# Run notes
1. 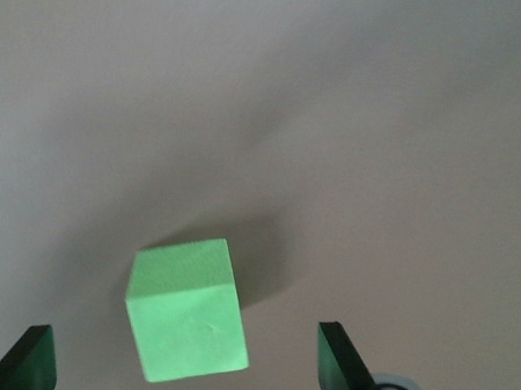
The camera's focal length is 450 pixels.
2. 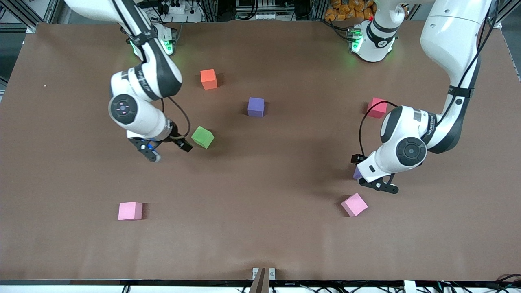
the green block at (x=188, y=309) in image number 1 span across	5.5 centimetres.
